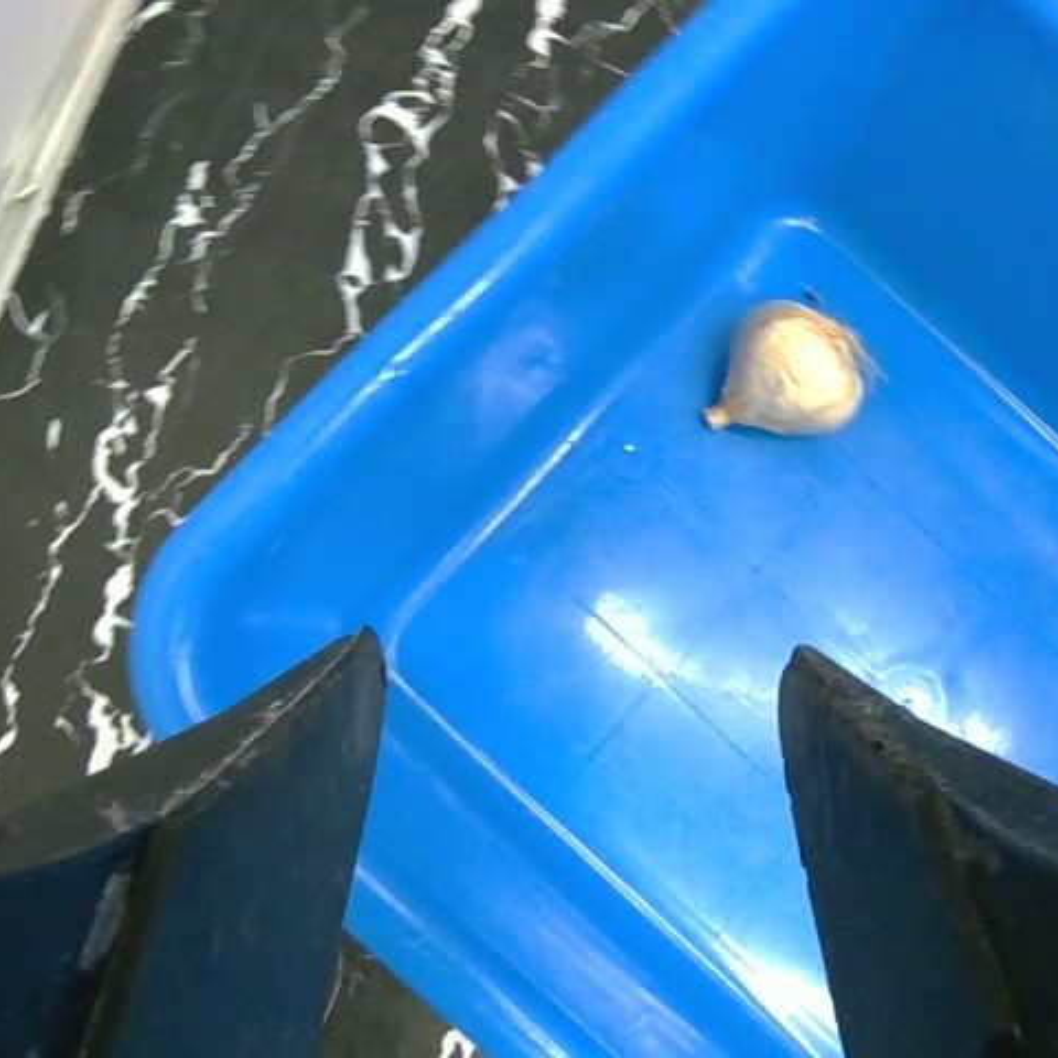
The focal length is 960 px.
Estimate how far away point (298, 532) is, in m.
0.24
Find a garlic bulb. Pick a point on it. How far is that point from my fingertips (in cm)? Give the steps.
Where the fingertips would meet: at (576, 658), depth: about 14.9 cm
Garlic bulb: at (796, 353), depth: about 32.2 cm
Forward = object depth - fingertip depth = 32.2 - 14.9 = 17.3 cm
Right of the fingertips: about 7.2 cm
Down from the fingertips: about -8.1 cm
Total distance = sqrt(forward^2 + right^2 + down^2) = sqrt(17.3^2 + 7.2^2 + (-8.1)^2) = 20.4 cm
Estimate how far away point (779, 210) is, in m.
0.37
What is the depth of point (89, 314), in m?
0.35
